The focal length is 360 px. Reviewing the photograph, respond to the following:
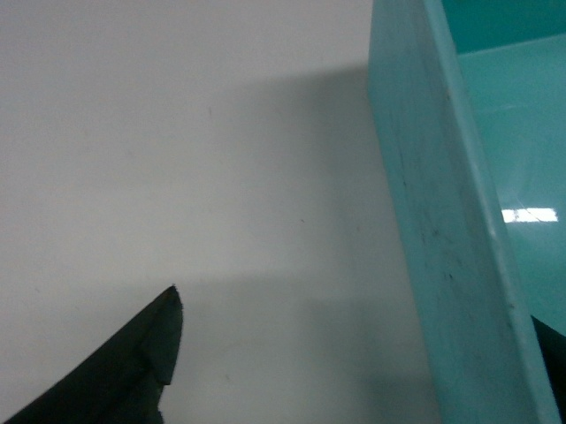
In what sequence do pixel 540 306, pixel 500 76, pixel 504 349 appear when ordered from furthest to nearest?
pixel 500 76 > pixel 540 306 > pixel 504 349

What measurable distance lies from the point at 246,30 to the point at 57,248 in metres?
0.15

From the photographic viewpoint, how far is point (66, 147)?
18.4 cm

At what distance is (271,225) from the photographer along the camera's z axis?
166 mm

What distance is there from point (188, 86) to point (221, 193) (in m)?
0.06

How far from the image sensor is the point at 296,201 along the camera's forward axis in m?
0.17

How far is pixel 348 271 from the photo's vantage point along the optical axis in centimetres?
15.9

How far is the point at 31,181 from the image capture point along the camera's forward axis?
181 mm

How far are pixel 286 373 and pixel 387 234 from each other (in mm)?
75

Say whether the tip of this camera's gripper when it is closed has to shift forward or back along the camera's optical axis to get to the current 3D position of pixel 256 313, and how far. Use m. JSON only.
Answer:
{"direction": "forward", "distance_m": 0.058}

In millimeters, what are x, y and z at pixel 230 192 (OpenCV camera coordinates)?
(-29, -13, 171)

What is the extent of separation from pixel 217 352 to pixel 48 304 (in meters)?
0.08

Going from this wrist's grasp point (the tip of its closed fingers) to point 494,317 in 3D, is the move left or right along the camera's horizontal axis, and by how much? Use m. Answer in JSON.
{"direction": "right", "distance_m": 0.029}

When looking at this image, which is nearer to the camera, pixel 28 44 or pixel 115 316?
pixel 115 316

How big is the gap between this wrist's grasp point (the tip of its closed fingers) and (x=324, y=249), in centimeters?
6.3

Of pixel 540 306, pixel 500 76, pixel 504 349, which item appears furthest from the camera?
pixel 500 76

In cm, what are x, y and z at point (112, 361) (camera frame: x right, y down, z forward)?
(-3.5, 2.8, 6.9)

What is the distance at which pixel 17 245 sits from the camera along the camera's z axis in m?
0.17

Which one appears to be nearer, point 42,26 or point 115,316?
point 115,316

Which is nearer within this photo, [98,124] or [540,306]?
[540,306]

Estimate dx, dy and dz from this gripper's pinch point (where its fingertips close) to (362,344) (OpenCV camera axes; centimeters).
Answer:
(2.1, 3.1, 5.2)

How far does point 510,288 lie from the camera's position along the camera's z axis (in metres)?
0.06

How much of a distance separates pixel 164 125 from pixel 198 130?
1.8 cm

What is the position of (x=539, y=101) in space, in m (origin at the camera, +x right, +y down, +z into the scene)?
(0.120, -0.058, 0.173)

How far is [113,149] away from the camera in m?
0.18

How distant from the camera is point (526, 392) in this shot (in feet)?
0.20
